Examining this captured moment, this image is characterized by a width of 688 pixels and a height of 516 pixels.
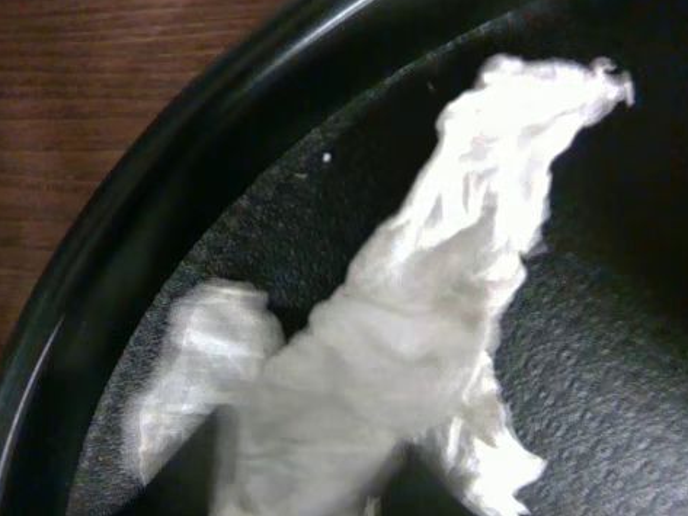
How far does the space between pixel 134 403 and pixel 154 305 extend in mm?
25

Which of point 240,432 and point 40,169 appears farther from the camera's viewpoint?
point 40,169

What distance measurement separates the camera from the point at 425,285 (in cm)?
9.3

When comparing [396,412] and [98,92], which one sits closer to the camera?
[396,412]

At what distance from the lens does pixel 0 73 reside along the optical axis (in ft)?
0.361

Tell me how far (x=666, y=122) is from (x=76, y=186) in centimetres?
12.9

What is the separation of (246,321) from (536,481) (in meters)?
0.070

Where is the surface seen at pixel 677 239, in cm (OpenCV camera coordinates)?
(6.4, -0.4, 9.7)

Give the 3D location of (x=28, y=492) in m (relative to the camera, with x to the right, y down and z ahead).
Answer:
(-0.074, 0.055, 0.102)

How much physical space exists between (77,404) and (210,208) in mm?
56

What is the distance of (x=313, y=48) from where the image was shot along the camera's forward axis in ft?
0.271

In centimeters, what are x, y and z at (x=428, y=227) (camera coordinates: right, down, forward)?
(1.6, -0.6, 9.3)

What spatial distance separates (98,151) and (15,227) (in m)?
0.031

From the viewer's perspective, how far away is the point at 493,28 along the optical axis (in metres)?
0.093

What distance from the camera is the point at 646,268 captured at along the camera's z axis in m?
0.098

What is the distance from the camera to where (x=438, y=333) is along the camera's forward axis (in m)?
0.092

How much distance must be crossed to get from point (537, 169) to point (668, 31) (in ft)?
0.114

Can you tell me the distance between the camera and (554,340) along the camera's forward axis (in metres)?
0.101

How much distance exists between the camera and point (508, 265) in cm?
9.4

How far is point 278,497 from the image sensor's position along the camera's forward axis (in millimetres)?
83
